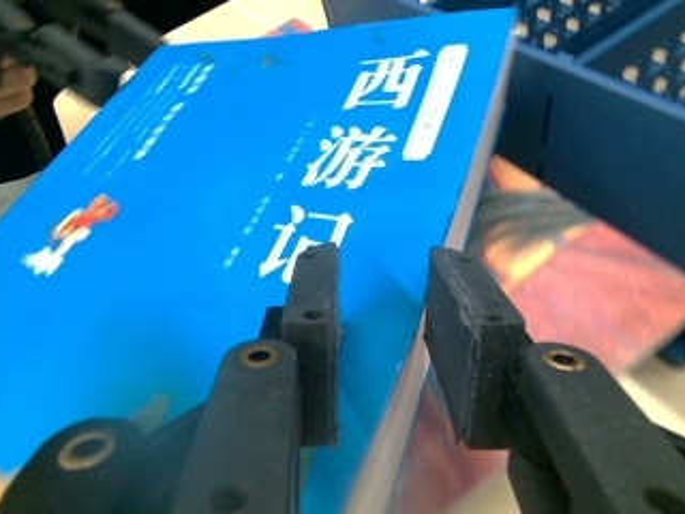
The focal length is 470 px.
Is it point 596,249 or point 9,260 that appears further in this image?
point 9,260

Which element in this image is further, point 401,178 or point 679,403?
point 679,403

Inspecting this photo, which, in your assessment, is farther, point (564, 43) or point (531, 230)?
point (564, 43)

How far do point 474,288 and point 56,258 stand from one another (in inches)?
5.65

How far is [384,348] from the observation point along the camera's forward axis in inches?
3.59

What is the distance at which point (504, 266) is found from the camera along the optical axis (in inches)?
5.74

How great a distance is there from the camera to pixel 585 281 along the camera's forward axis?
13.6 cm

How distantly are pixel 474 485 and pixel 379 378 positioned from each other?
0.053m

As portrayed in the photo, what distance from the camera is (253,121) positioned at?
174 millimetres

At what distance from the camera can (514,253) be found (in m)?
0.147

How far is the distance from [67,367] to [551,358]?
0.362 ft

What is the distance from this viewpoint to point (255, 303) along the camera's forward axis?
11.0cm

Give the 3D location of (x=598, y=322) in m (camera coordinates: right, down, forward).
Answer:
(0.071, 0.018, 0.129)

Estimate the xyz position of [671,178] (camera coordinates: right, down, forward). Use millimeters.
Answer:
(102, -24, 144)

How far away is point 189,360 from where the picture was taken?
0.104 meters

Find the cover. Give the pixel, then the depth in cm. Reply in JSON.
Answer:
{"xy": [189, 215], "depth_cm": 15.0}

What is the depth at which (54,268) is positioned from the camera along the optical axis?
0.154 meters
